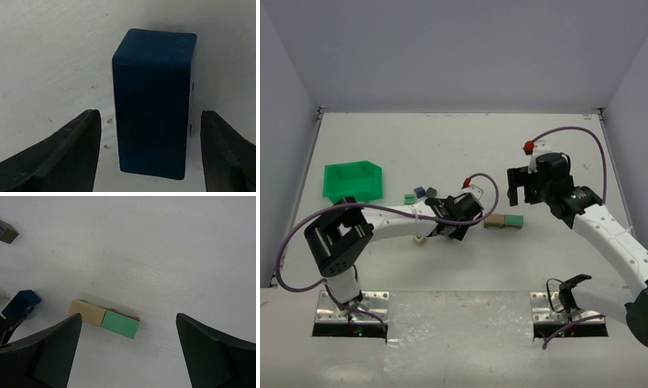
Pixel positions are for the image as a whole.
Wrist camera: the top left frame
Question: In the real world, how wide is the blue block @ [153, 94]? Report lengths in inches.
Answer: 1.2 inches.

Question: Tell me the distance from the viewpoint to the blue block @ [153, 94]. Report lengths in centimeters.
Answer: 13.6 centimeters.

